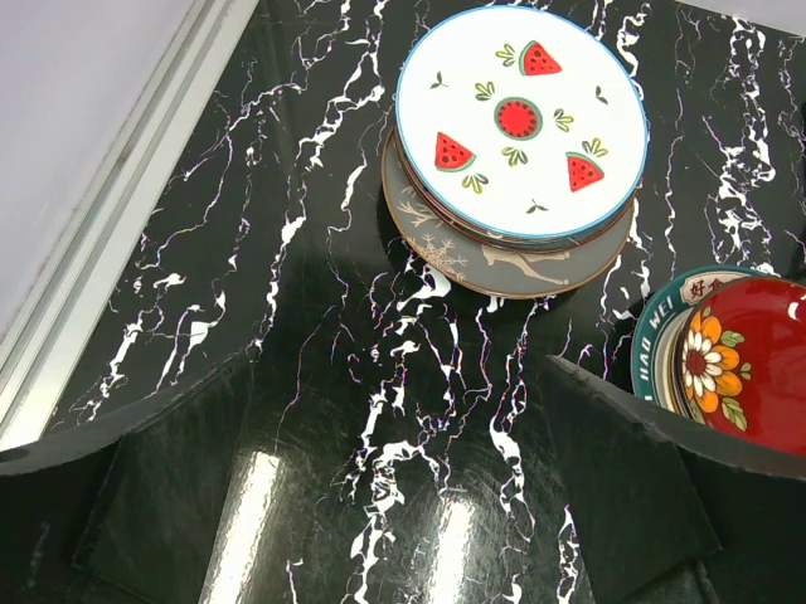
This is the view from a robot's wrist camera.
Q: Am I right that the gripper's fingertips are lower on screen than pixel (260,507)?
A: No
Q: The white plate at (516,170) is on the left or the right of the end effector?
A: Right
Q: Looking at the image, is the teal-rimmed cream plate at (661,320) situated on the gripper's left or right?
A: Right
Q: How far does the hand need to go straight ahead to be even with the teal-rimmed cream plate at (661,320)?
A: 17 cm
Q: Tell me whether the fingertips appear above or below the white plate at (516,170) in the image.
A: Below
